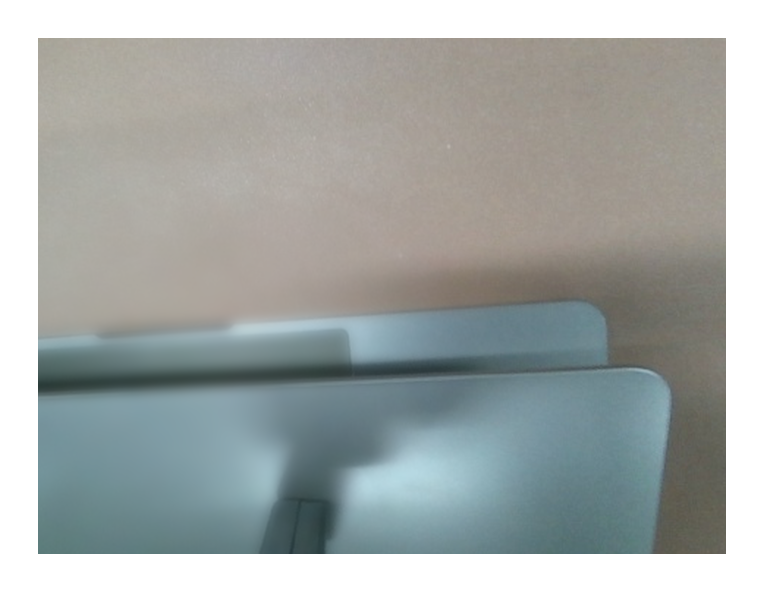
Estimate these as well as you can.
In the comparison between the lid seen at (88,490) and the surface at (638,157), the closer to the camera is the lid seen at (88,490).
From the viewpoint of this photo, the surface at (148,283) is 8.1 inches away.
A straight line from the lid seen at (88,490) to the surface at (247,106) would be 5.4 inches long.
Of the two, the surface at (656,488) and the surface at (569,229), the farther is the surface at (569,229).
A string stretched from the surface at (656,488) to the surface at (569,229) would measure 3.3 inches.
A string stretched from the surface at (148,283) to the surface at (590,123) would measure 6.4 inches.
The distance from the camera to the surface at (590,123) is 7.5 inches.
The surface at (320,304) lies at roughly 8.0 inches from the camera.
